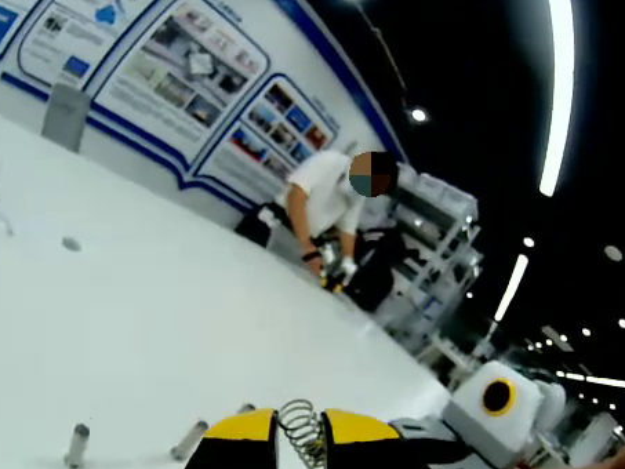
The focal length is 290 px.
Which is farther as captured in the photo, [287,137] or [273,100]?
[287,137]

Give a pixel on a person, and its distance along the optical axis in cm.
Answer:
[333,203], 164.8 cm

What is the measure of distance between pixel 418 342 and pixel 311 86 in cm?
308.2

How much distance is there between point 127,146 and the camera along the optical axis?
1.703 meters

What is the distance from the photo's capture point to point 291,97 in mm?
2335

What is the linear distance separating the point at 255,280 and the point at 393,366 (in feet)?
2.149

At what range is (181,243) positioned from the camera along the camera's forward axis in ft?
2.357

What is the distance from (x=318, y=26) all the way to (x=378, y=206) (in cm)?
183.2

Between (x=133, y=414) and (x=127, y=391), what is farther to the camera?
(x=127, y=391)

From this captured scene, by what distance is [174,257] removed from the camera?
607 millimetres

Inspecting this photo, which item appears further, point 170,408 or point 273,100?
point 273,100

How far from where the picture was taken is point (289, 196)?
155.8 cm

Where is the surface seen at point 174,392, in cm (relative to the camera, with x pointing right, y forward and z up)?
(-15.7, 27.1, -17.6)

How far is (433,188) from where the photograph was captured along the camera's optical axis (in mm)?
2541

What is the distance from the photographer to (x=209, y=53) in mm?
1720

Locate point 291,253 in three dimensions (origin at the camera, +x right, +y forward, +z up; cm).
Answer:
(-11.0, 156.4, -9.9)

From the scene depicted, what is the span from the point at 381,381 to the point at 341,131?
100.82 inches

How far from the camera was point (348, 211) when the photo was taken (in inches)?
69.76
